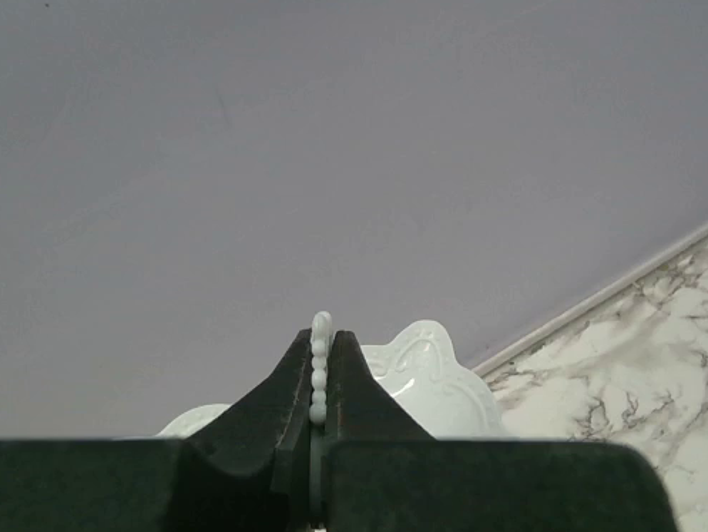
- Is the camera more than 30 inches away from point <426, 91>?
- no
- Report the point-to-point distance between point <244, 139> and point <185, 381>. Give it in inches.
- 7.3 inches
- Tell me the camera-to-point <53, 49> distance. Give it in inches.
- 11.0 inches
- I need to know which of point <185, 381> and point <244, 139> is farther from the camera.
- point <185, 381>
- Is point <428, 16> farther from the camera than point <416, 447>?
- yes
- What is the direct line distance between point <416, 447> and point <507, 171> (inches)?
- 17.7 inches
